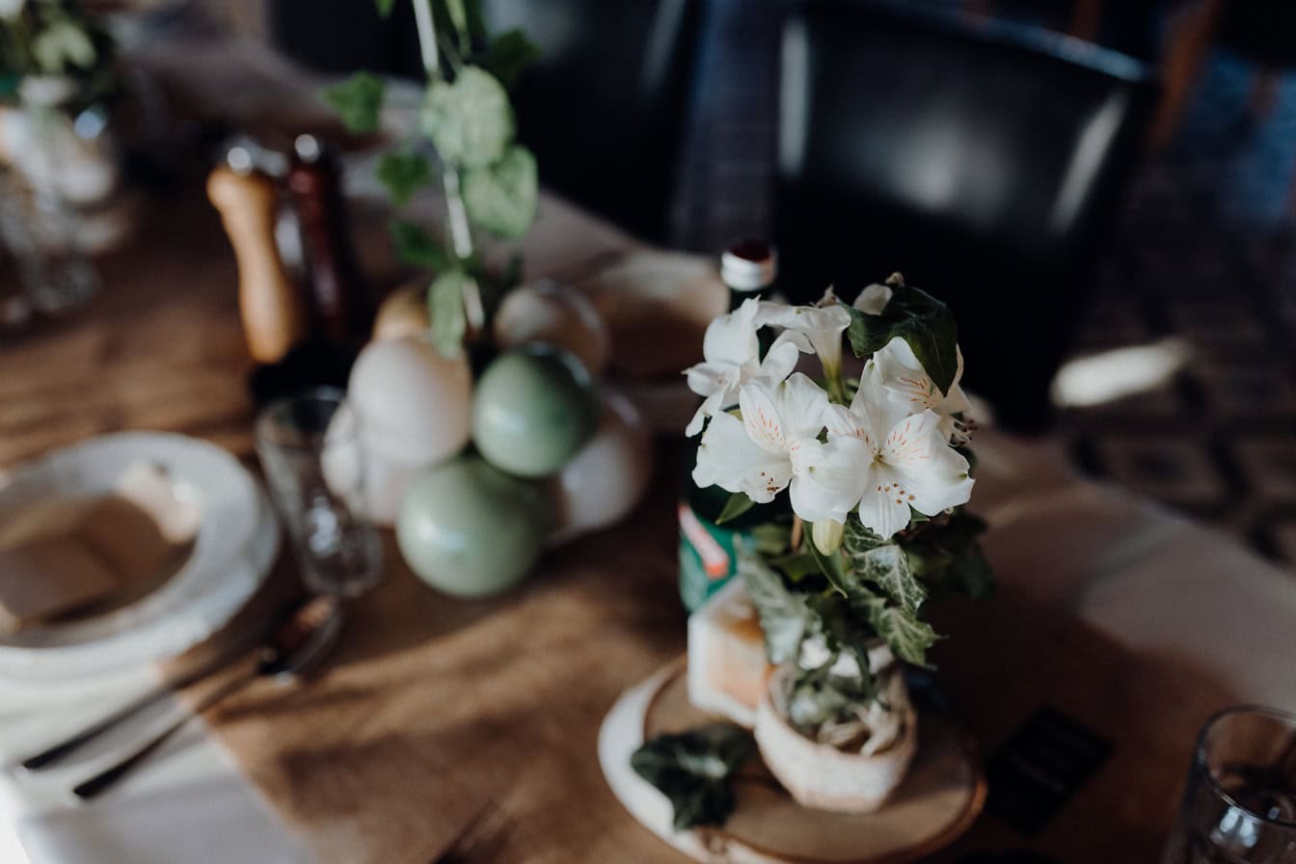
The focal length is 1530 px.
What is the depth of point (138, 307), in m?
1.138
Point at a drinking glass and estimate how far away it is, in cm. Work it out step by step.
Position in the image: (321, 489)
Edge pixels: (296, 395), (350, 595)
Size in the image = sqrt((350 - 296)^2 + (595 - 395)^2) = 207 px
Physical size ≈ 12.0 cm
Depth = focal length * physical size / size in the image = 1530 * 12.0 / 207 = 88.7 cm
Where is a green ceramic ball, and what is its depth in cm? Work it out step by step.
Position in the image: (472, 527)
Edge pixels: (396, 525), (547, 530)
Size in the image = sqrt((547 - 396)^2 + (530 - 525)^2) = 151 px
Physical size ≈ 8.3 cm
Depth = focal length * physical size / size in the image = 1530 * 8.3 / 151 = 84.1 cm
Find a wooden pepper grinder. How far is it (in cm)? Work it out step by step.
Position in the image: (327, 244)
Edge pixels: (304, 135), (347, 342)
Size in the image = sqrt((347 - 304)^2 + (342 - 135)^2) = 211 px
Physical size ≈ 14.2 cm
Depth = focal length * physical size / size in the image = 1530 * 14.2 / 211 = 103.0 cm
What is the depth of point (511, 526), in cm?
84.3
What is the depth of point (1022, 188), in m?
1.136
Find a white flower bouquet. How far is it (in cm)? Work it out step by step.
Position in the image: (843, 516)
Edge pixels: (831, 290), (850, 807)
Size in the image = sqrt((850 - 831)^2 + (807 - 290)^2) = 517 px
Physical size ≈ 21.9 cm
Depth = focal length * physical size / size in the image = 1530 * 21.9 / 517 = 64.8 cm
